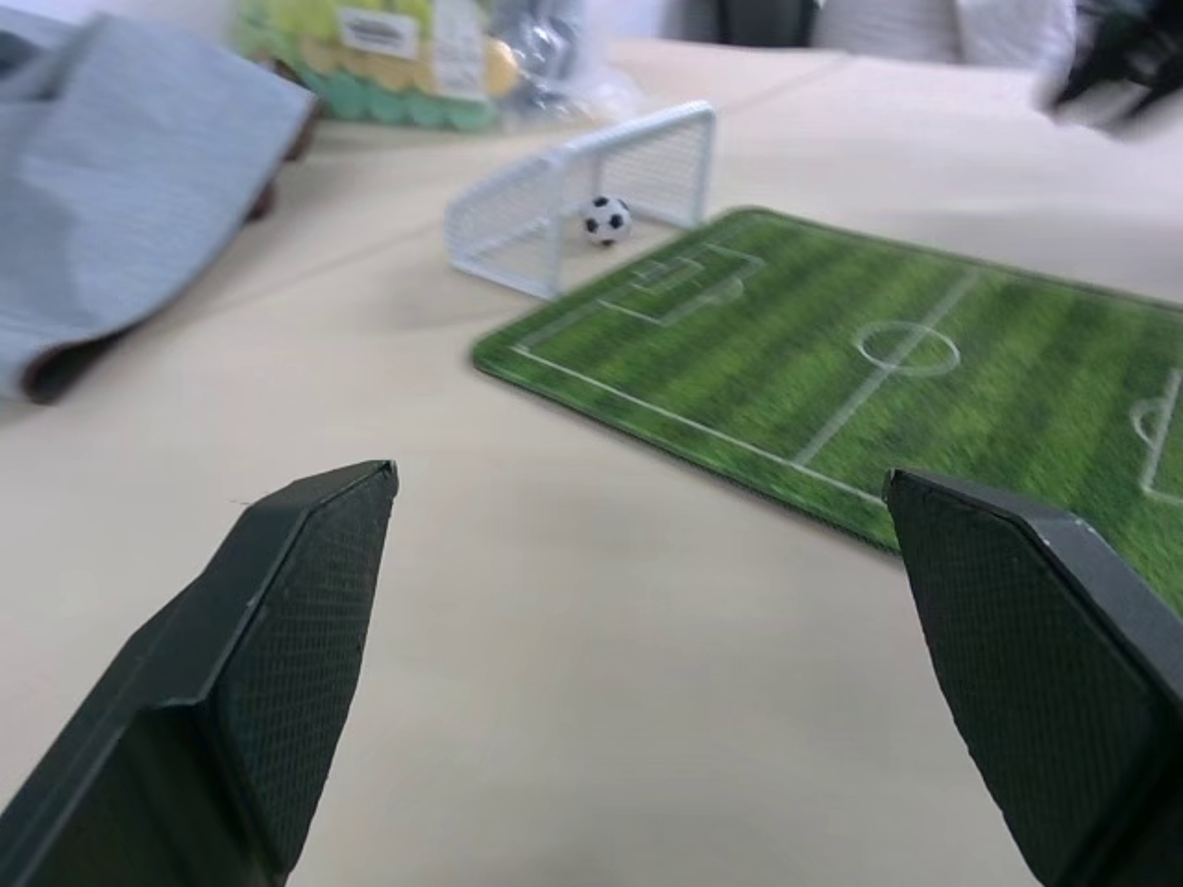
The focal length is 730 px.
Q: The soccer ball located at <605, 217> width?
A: Approximately 21 mm
